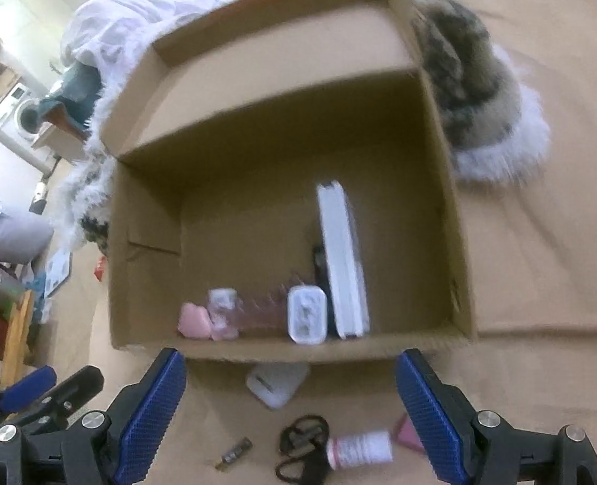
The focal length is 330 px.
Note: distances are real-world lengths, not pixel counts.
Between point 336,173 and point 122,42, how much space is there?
54.5 cm

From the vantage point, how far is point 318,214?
0.31 metres

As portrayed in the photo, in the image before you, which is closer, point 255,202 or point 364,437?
point 364,437

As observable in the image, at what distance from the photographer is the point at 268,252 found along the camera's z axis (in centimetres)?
31.7

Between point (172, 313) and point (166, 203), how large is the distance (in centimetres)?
12.2

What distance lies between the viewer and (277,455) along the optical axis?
235 millimetres

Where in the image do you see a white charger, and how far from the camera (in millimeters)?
(307, 314), 238 millimeters

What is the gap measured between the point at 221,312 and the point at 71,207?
0.36m

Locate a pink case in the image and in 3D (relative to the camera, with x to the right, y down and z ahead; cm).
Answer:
(195, 320), at (-10.3, 7.7, 30.9)

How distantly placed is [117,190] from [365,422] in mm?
301

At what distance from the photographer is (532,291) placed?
223mm

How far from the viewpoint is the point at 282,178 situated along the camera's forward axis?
0.33 meters

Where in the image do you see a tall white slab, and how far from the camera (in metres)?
(343, 261), 0.247 metres

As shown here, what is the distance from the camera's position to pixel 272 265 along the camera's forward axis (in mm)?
312

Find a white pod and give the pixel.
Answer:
(276, 381)

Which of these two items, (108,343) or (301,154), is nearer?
(301,154)

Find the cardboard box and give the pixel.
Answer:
(447, 238)

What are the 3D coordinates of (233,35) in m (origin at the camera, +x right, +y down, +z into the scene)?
(-0.075, -0.248, 0.329)

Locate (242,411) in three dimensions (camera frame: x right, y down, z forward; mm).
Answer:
(-51, 152, 265)

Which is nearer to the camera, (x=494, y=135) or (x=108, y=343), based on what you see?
(x=494, y=135)

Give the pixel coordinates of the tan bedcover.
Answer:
(589, 271)

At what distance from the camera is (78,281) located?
1243 mm

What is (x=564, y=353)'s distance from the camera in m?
0.19
